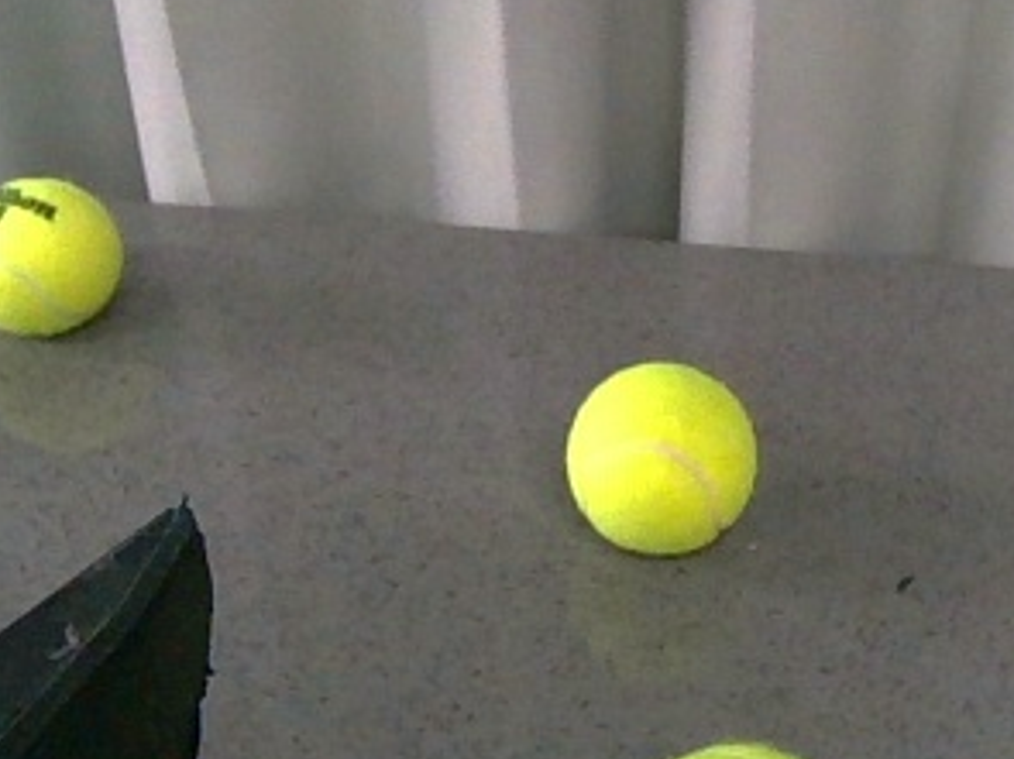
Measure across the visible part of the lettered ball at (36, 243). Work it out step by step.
Actual size ≈ 6.7 cm
Opposite edges: (36, 180), (36, 334)
Size in pixels = 334 - 180 = 154 px
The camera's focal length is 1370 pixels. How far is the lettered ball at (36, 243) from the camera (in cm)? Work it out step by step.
Distance = focal length * actual size / size in pixels = 1370 * 6.7 / 154 = 59.6 cm
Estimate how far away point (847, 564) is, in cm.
49.2
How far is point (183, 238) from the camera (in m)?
0.680
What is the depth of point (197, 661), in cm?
9.8
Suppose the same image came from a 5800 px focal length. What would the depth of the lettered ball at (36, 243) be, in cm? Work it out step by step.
Distance = focal length * actual size / size in pixels = 5800 * 6.7 / 154 = 252.3 cm
